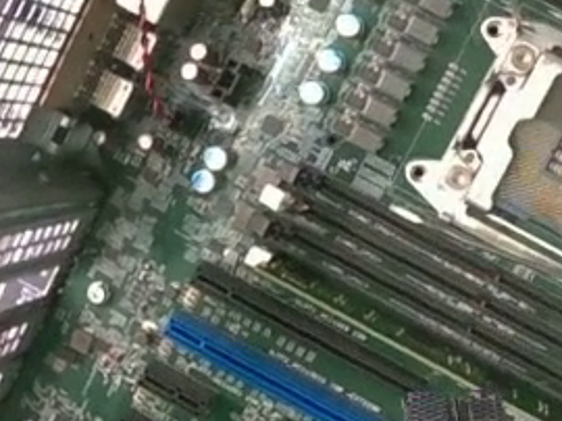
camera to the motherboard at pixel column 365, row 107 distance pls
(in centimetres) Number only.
27.9

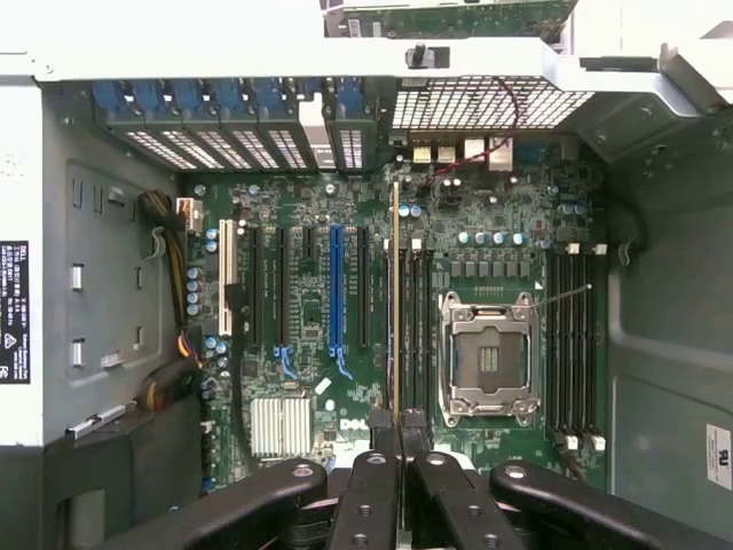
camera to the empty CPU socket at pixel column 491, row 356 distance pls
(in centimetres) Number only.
34.2

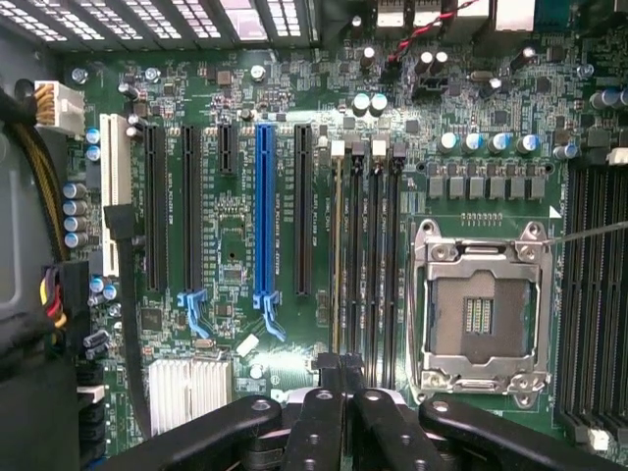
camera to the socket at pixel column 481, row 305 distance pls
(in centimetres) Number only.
20.7

